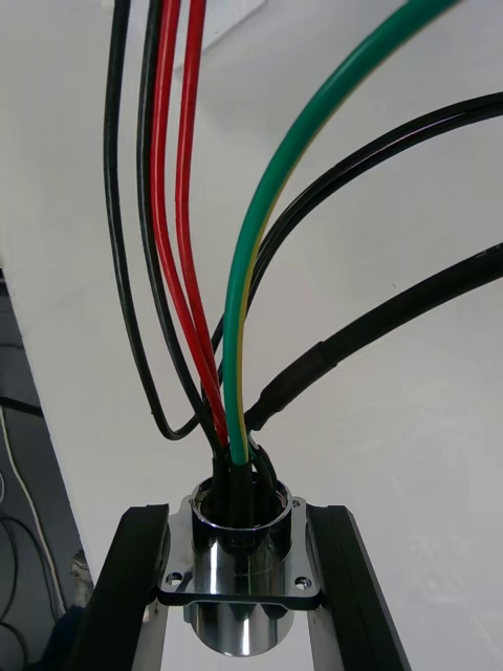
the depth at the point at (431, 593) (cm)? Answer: The range from the camera to the point at (431, 593) is 26.2 cm.
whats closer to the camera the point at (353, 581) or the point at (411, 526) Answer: Comparing how far the point at (353, 581) and the point at (411, 526) are from the camera, the nearer is the point at (353, 581).
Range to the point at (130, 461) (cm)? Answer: The picture puts the point at (130, 461) at a depth of 35.4 cm.
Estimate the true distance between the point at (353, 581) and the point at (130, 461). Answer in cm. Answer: The segment joining the point at (353, 581) and the point at (130, 461) has a length of 30.6 cm.
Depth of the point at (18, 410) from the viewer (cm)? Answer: From the lens, the point at (18, 410) is about 136.7 cm away.
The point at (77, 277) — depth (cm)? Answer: From the lens, the point at (77, 277) is about 38.2 cm away.
